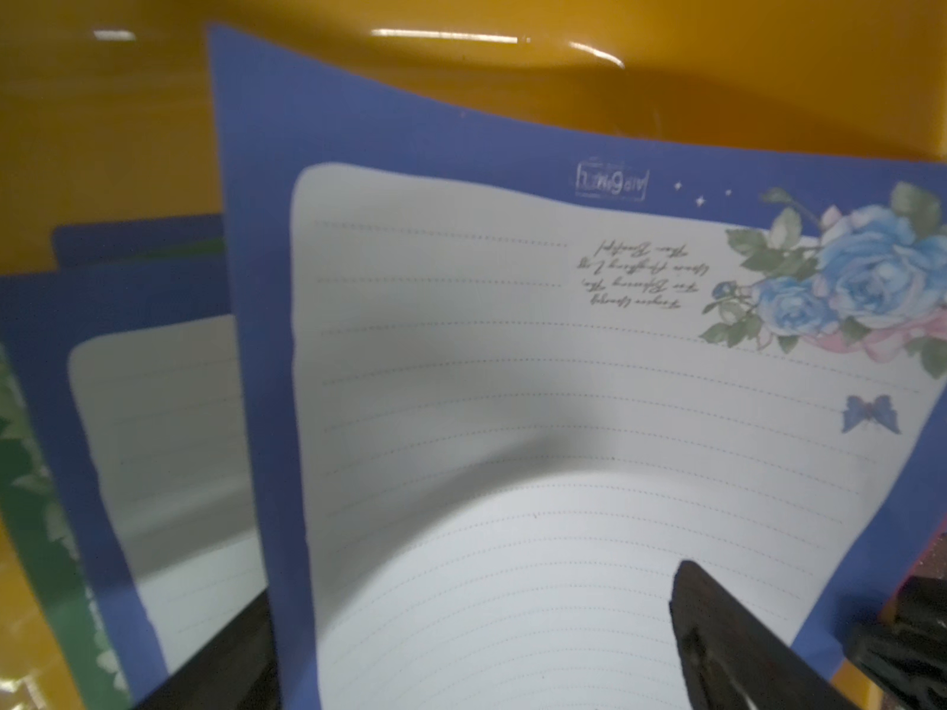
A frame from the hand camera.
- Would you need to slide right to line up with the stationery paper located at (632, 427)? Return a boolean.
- true
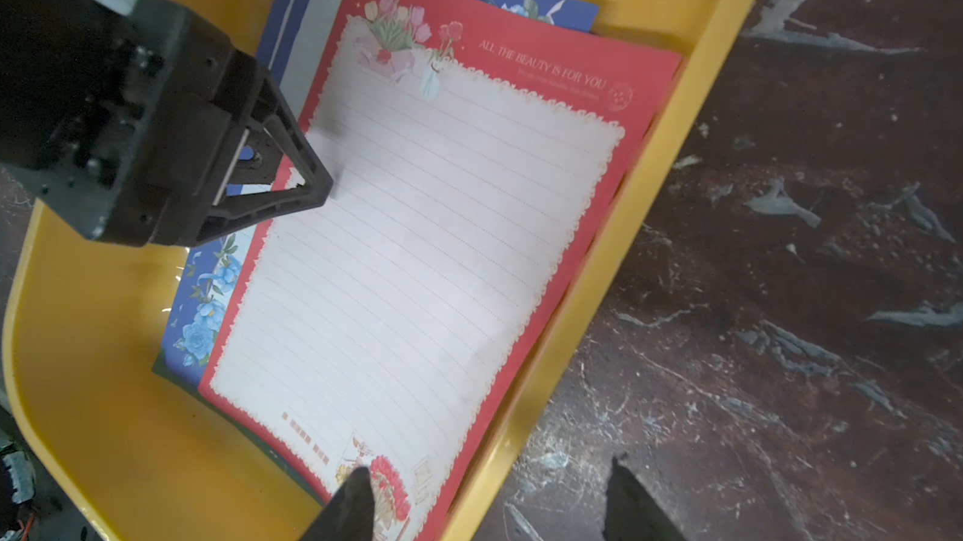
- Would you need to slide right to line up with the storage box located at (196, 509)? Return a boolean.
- false
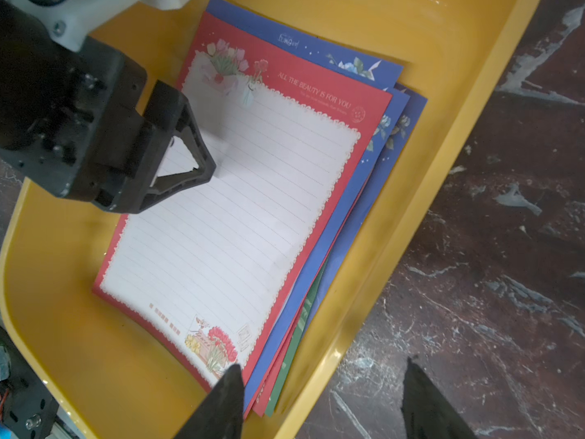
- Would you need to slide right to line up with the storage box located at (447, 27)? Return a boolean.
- true
